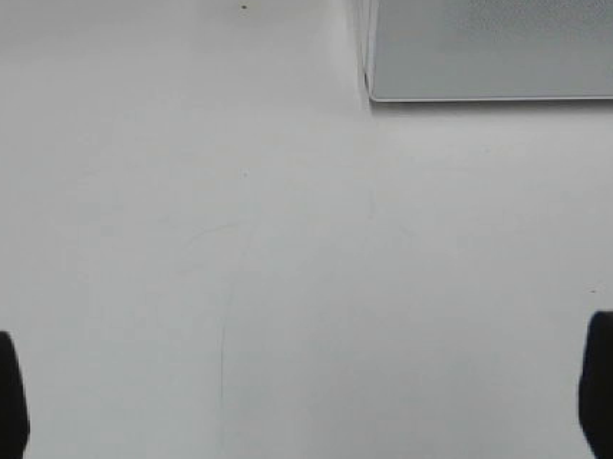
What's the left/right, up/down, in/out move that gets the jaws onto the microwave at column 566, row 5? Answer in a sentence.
Reaching the microwave at column 566, row 5 means the fingers travel 0.178 m right, 0.036 m up and 0.384 m forward.
